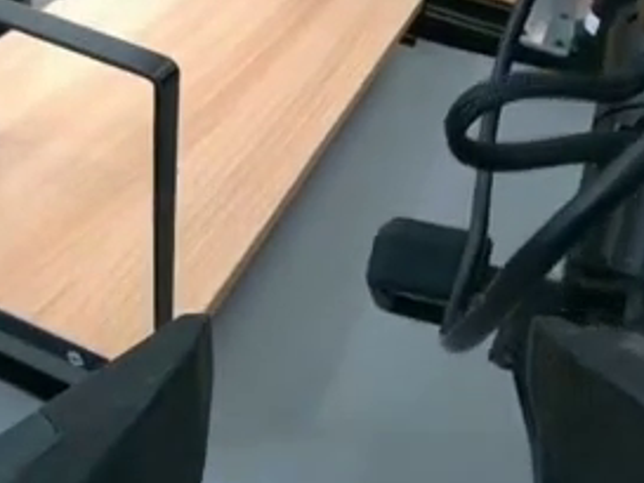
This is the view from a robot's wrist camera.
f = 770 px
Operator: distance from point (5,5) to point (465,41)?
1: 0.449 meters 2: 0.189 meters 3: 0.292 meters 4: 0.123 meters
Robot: 1
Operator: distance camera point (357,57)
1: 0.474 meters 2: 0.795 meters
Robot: 1
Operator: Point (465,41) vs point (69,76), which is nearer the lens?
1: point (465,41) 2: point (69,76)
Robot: 2
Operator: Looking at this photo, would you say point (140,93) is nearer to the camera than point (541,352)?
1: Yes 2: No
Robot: 2
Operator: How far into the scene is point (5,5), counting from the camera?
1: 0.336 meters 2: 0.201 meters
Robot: 2
